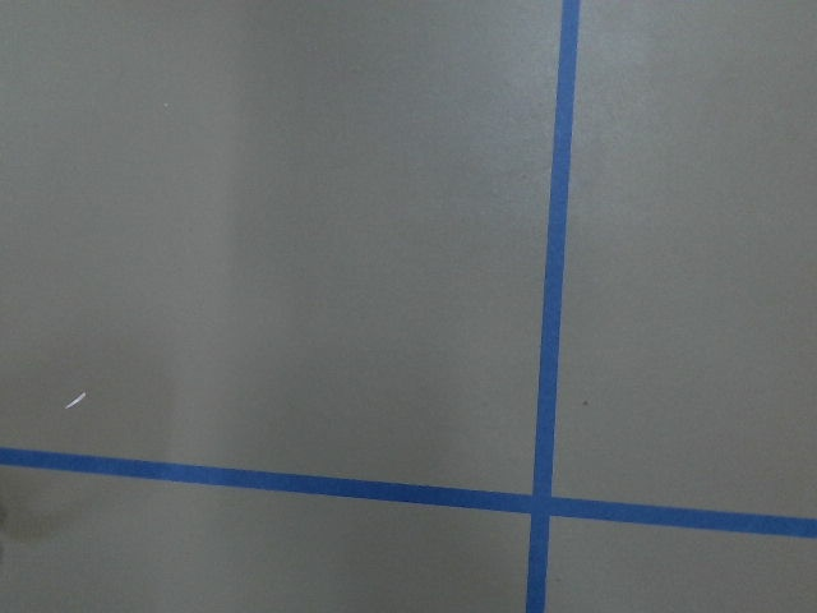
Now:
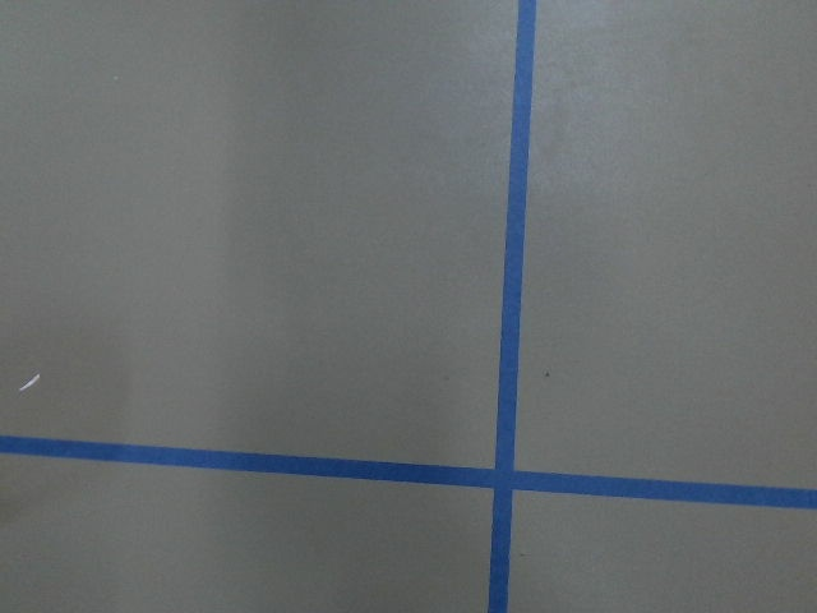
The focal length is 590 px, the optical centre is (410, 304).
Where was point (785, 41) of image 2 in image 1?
out of view
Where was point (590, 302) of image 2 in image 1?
[628, 332]
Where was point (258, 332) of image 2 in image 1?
[301, 356]
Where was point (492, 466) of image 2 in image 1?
[529, 492]
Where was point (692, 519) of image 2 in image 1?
[727, 548]
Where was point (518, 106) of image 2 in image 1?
[559, 140]
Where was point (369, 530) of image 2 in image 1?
[408, 553]
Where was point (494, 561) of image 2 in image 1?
[531, 586]
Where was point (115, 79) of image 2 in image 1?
[165, 106]
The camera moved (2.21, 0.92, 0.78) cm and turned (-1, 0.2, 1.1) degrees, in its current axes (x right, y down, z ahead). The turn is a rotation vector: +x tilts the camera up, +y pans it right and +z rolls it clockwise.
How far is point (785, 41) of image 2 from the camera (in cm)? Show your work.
Match in image 1: out of view, so can't triangulate
Estimated depth ≈ 32.3 cm
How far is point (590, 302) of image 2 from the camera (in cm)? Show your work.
Match in image 1: (628, 332)
Lens distortion: small
Without the rotation = (628, 332) rotated by (1, -0.2, -1.1) degrees = (626, 317)
Disparity in x = 626 − 590 = 36 px
Pixels from centre = 626 − 410 = 216 px
Depth = (focal length × move right − pixels from centre × move ahead) / disparity = (590 × 2.21 − 216 × 0.78) / 36 = (1303.9 − 168.48) / 36 = 1135.42 / 36 = 31.5 cm
